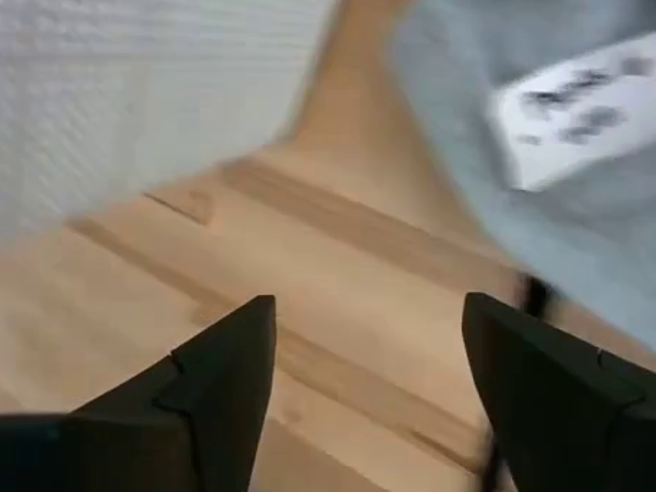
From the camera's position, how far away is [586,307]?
163 mm

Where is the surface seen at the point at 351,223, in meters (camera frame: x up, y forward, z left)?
(0.010, 0.201, -0.010)

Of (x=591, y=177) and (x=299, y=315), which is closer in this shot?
(x=591, y=177)

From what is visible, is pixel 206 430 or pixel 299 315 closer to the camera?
pixel 206 430

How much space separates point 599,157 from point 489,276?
0.06 metres

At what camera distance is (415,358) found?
0.20 m

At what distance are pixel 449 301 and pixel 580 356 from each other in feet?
0.38

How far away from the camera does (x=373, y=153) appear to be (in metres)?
0.19

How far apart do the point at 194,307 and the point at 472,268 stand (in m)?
0.15

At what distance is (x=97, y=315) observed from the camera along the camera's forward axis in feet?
1.01

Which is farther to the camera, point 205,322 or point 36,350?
point 36,350

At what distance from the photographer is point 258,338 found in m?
0.09

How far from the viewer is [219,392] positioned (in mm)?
66

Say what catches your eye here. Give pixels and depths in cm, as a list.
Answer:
- white label (597, 110): 14.3 cm

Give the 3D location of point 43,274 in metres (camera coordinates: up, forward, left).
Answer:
(-0.019, 0.326, 0.197)

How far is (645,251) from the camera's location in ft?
0.49

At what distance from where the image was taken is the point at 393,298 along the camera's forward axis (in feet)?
0.66

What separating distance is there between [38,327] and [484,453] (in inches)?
12.61
